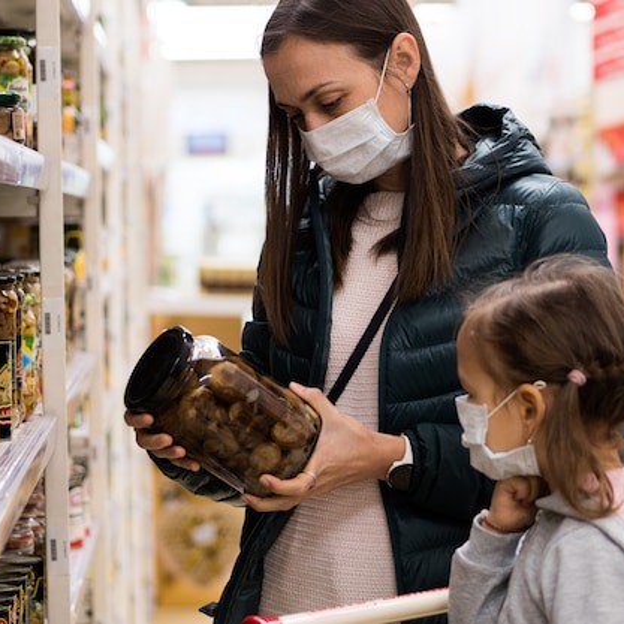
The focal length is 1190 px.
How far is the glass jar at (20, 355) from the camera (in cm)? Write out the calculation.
Edge pixels: (17, 269), (24, 421)
Actual span ≈ 24.6 cm
Apparent span = √((24 − 17)² + (421 − 269)²) = 152 px
Distance = focal length × actual span ÷ apparent span = 1190 × 24.6 ÷ 152 = 192.6 cm
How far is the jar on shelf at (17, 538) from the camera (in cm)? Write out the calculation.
Edge pixels: (20, 518), (20, 554)
Actual span ≈ 6.4 cm
Apparent span = 554 − 518 = 36 px
Distance = focal length × actual span ÷ apparent span = 1190 × 6.4 ÷ 36 = 211.6 cm
